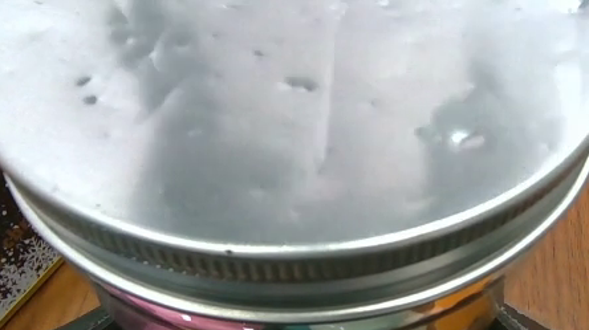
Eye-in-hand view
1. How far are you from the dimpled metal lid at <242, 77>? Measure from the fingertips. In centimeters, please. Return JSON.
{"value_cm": 9.7}
